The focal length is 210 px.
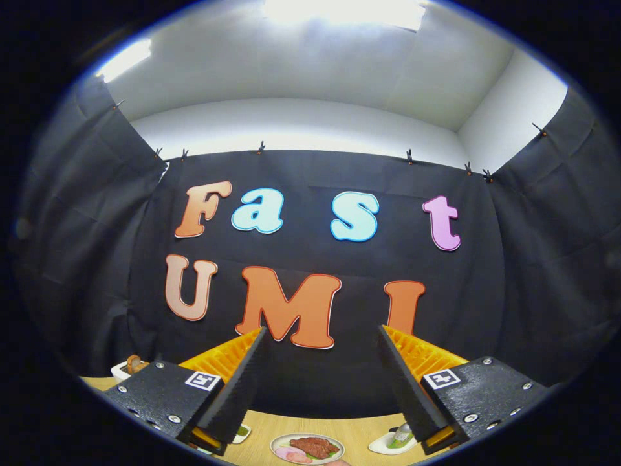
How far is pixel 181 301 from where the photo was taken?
75.6 centimetres

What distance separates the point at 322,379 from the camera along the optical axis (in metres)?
0.586

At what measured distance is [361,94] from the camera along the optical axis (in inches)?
71.08

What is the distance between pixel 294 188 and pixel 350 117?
1.571 metres

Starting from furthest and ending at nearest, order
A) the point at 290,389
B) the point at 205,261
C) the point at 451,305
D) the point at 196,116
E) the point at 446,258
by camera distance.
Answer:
the point at 196,116
the point at 205,261
the point at 446,258
the point at 451,305
the point at 290,389

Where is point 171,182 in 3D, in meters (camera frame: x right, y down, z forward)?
(-0.811, -0.339, 1.005)

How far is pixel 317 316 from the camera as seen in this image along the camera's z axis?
0.683 meters

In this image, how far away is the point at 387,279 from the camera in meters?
0.716

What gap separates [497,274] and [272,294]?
973 mm

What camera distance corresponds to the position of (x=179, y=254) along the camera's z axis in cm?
84.4

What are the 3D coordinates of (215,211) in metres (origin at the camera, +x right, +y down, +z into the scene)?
(-0.444, -0.115, 0.914)

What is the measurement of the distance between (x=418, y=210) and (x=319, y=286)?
1.833ft

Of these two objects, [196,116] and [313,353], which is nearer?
[313,353]

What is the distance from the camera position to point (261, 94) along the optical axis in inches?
75.29

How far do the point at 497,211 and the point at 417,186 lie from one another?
0.490 m

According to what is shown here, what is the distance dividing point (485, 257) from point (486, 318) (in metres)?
0.317

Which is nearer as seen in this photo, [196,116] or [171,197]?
[171,197]

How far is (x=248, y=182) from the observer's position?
974 mm

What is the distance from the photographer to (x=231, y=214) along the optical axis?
89.8 centimetres

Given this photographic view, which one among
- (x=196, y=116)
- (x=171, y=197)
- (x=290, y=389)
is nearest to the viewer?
(x=290, y=389)

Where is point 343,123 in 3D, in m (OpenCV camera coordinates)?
(0.308, -1.247, 1.831)

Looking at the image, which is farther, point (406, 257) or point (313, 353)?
point (406, 257)

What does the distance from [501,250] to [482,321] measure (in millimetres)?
396
